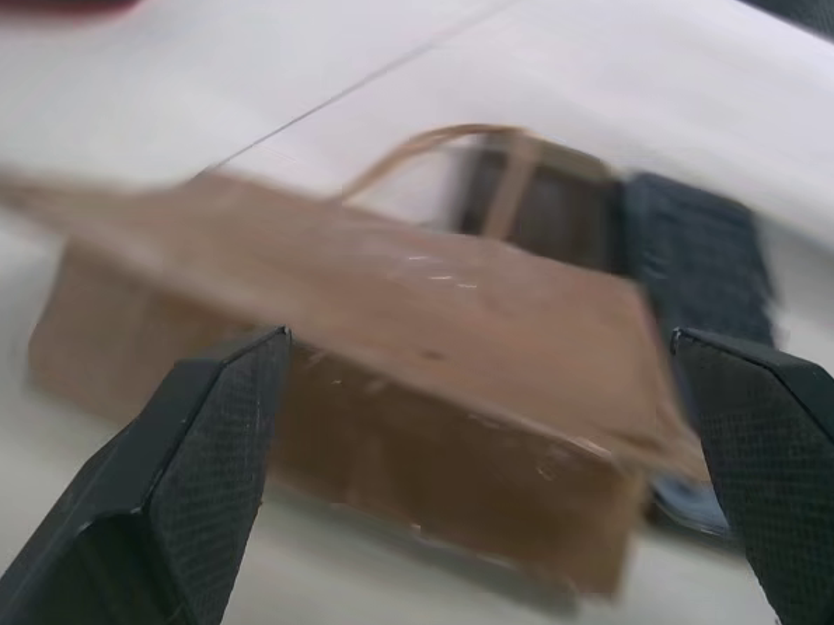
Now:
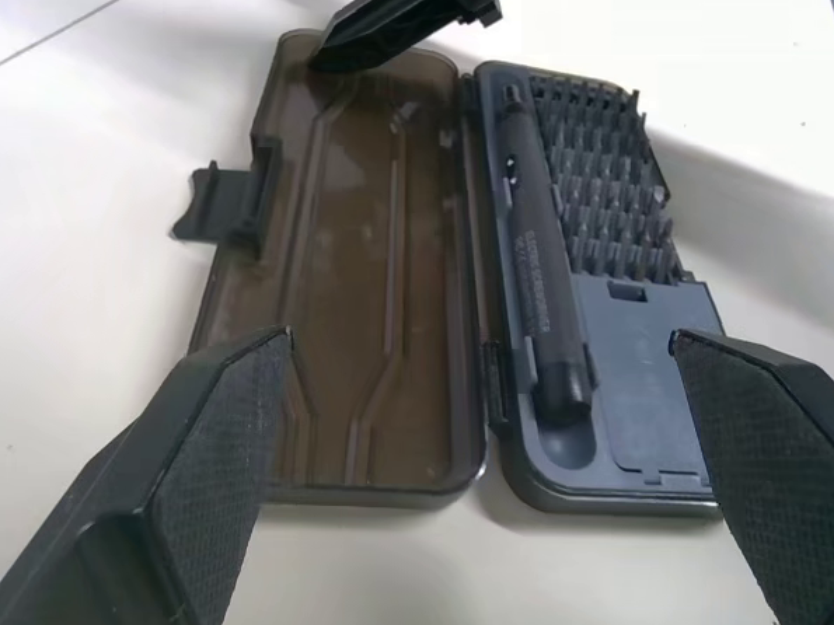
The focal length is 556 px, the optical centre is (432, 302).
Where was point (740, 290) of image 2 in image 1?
hidden
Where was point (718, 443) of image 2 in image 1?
on the gripper
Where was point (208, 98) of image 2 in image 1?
[419, 171]
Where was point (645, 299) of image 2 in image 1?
hidden
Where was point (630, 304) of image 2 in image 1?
hidden
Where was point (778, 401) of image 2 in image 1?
on the gripper
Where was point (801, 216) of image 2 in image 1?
out of view
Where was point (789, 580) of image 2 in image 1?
on the gripper
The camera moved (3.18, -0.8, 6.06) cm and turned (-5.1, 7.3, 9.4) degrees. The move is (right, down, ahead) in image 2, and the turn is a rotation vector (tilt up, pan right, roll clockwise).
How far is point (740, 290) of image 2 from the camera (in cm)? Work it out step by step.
Same point in image 1: hidden, so can't triangulate
Estimated depth ~ 21.6 cm
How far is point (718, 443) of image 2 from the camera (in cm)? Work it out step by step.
Same point in image 1: it moves with the camera, so can't triangulate
Estimated depth ~ 8.6 cm
